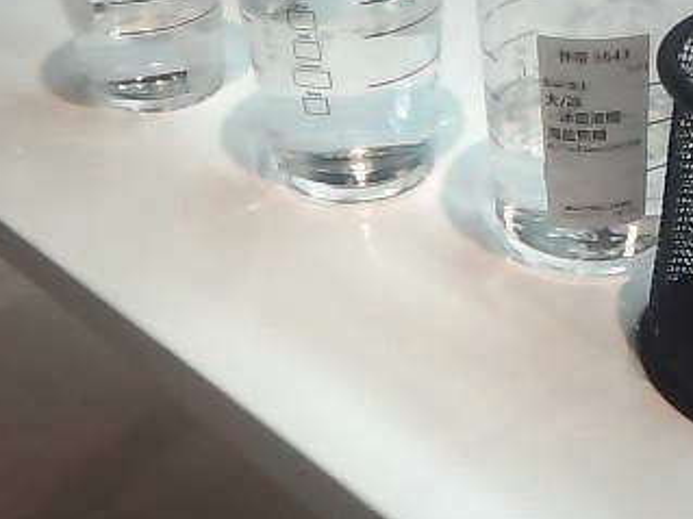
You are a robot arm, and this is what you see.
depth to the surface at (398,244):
35.5 cm
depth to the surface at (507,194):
33.2 cm
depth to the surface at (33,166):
41.9 cm
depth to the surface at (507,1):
28.5 cm
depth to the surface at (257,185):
39.5 cm
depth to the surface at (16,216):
39.1 cm
